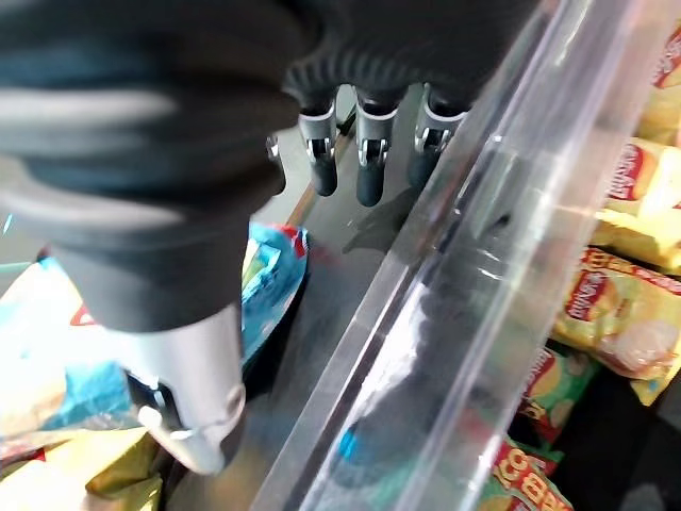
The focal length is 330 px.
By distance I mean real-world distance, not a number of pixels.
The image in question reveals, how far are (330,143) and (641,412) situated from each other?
0.380 m

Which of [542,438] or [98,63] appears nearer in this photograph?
[98,63]

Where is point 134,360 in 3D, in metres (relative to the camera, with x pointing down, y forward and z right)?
(0.017, 0.065, -0.036)

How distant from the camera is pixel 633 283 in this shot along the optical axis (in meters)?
0.300

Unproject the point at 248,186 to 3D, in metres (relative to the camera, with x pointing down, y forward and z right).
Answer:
(-0.015, 0.058, -0.013)

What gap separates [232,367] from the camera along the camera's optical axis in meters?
0.075

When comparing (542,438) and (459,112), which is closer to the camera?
(459,112)

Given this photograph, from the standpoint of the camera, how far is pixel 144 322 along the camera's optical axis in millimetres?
60

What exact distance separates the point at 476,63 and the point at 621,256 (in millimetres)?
354

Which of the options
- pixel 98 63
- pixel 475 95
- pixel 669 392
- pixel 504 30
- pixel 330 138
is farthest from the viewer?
pixel 669 392

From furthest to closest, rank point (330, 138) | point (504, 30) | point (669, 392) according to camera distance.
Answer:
point (669, 392) → point (330, 138) → point (504, 30)

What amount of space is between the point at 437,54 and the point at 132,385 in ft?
0.312

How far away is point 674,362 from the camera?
281 millimetres

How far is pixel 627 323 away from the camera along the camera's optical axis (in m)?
0.296

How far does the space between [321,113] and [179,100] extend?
0.109 meters

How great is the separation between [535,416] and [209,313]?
1.330 feet

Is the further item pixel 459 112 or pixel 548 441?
pixel 548 441

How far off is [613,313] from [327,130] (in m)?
0.315

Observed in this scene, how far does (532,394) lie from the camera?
0.353m

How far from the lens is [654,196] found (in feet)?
0.961

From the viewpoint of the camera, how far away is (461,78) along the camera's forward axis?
0.084m

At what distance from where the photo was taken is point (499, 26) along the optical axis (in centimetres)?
6.8

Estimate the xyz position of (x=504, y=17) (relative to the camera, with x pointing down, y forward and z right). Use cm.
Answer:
(-5.0, 6.6, 3.6)
